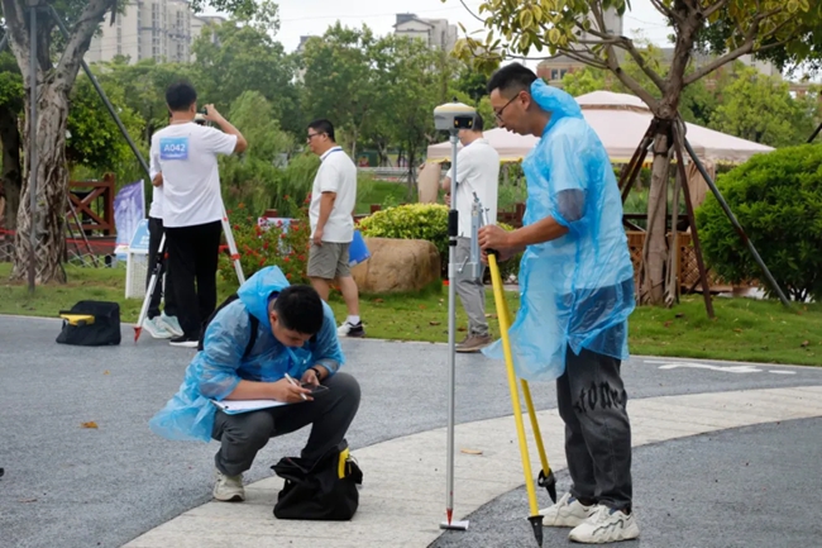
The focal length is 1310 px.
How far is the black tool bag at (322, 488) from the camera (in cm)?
514.8
